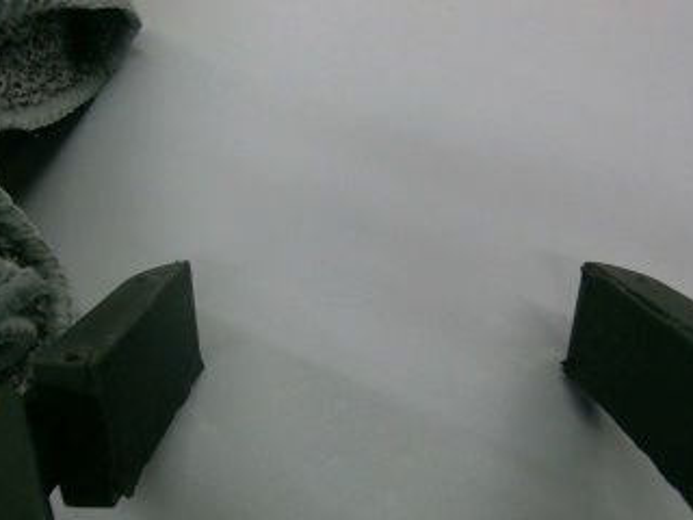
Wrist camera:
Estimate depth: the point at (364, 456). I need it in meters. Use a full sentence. Along the camera's viewing axis, the point at (364, 456) is 0.107 meters out.
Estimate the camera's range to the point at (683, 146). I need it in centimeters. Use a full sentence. In camera coordinates, the point at (683, 146) has a depth of 12.7 centimeters.
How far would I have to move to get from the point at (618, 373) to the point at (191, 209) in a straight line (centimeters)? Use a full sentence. From the point at (618, 373) to the point at (191, 209) it is 10.3 centimeters.
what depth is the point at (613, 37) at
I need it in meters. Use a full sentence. The camera sees the point at (613, 37) at a depth of 0.148 meters.
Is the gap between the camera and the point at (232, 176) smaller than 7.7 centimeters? Nope
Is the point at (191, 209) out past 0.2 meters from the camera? Nope
